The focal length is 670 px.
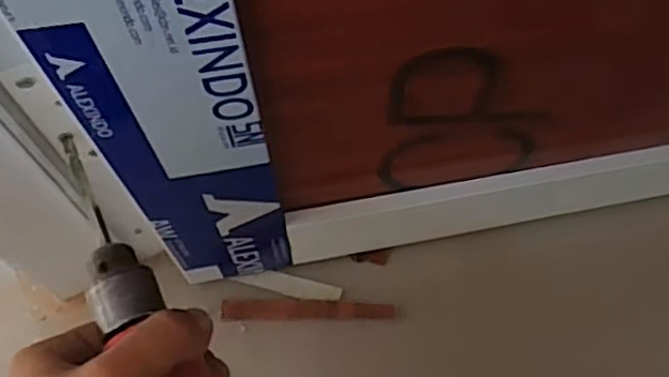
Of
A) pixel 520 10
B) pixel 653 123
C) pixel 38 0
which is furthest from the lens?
pixel 653 123

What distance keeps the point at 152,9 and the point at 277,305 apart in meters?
0.327

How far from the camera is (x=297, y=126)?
0.395 meters

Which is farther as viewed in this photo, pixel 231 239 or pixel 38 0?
pixel 231 239

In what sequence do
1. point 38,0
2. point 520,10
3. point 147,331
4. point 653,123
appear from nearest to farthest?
point 38,0, point 147,331, point 520,10, point 653,123

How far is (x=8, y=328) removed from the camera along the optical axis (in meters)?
0.563

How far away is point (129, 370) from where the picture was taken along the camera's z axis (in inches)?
11.10

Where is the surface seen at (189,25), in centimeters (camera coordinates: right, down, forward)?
(-5.7, -6.4, 26.8)

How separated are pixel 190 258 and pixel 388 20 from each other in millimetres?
254

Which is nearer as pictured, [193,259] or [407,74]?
[407,74]

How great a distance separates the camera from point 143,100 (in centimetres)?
30.8

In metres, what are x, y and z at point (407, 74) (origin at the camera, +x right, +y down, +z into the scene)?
(0.039, -0.060, 0.352)

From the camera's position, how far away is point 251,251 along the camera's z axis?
50.5 centimetres

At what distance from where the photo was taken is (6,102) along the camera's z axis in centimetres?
34.2

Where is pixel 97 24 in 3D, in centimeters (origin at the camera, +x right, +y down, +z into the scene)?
(-8.9, -6.2, 26.0)

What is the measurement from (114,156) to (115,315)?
0.080 m

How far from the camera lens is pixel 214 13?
0.266 m

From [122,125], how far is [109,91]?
0.028m

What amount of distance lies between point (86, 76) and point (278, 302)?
0.966 feet

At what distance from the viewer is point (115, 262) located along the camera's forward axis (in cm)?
34.3

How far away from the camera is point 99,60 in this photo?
27.9cm

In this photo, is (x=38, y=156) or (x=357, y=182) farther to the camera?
(x=357, y=182)

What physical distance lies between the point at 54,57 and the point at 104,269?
11.2cm
